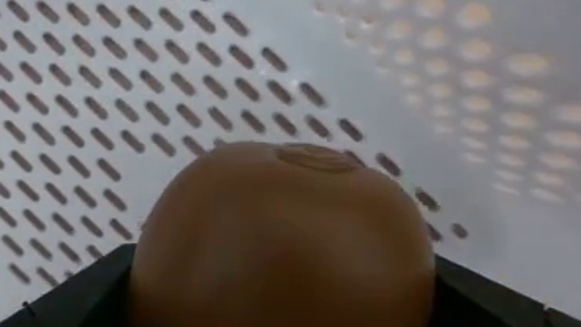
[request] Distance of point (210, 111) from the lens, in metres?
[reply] 0.141m.
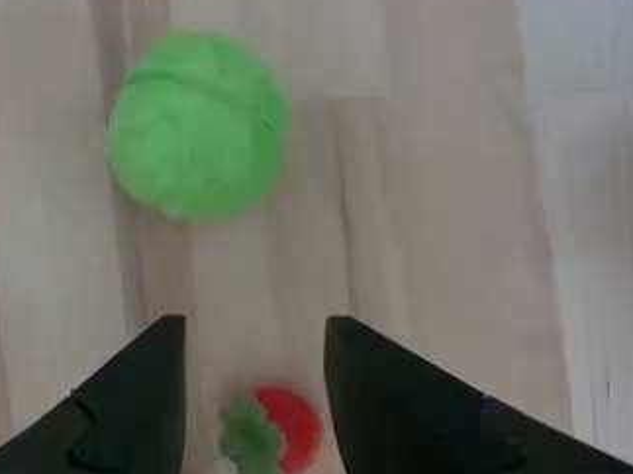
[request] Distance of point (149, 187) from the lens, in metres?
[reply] 0.163m.
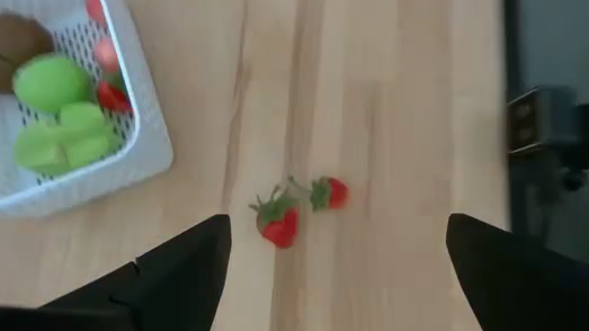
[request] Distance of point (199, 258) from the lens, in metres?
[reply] 0.084m.
